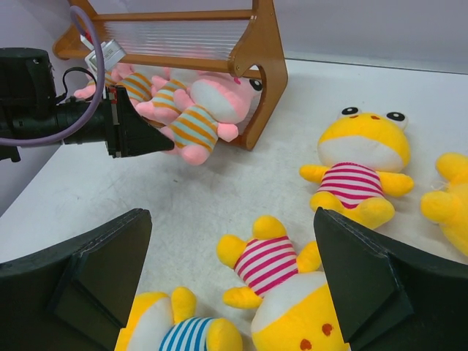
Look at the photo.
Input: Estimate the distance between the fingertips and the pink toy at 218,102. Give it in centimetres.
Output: 33.4 centimeters from the fingertips.
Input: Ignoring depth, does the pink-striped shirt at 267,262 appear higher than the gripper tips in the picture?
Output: No.
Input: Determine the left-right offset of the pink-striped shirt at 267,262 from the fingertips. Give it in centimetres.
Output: Roughly 4.5 centimeters to the right.
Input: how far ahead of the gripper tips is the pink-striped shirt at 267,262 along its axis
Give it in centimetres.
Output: It's 6.1 centimeters.
